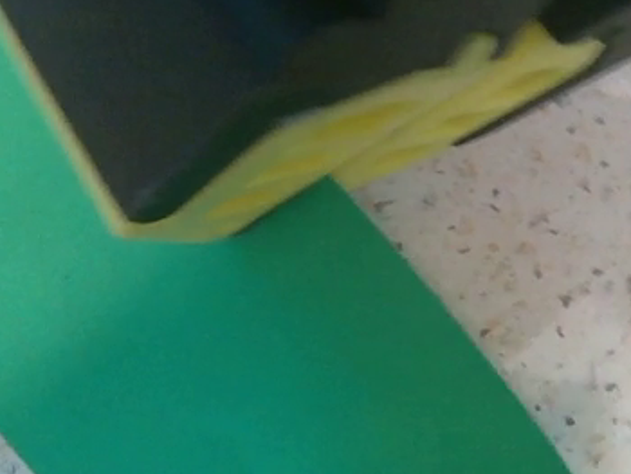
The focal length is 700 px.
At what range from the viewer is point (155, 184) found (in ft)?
0.21

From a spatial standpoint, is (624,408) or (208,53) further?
(624,408)

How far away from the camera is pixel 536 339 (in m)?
0.13

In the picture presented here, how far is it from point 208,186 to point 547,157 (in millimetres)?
89

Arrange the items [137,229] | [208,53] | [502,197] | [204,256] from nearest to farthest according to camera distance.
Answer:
[208,53], [137,229], [204,256], [502,197]

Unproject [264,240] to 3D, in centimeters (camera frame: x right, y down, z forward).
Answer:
(-0.7, 0.1, 10.4)

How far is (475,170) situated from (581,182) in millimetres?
21

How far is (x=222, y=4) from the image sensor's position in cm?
4.8

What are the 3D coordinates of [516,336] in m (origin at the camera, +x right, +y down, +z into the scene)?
(0.038, 0.019, 0.129)

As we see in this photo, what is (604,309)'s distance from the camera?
0.413ft

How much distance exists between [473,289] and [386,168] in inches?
1.75

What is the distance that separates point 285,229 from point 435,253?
0.05m

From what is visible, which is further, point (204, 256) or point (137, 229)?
point (204, 256)

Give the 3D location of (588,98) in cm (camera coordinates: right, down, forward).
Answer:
(5.5, -2.8, 13.8)

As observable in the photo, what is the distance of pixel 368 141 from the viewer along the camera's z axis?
0.08m

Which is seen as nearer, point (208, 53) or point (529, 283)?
point (208, 53)

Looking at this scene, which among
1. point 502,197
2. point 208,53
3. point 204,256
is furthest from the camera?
point 502,197

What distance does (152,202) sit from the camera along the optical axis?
0.07 m

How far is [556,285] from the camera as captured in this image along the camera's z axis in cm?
13.0

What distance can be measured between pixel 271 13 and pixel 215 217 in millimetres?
42

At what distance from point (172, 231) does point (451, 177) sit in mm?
74

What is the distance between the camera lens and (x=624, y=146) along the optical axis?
5.23 inches

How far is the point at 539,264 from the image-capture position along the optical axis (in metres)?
0.13
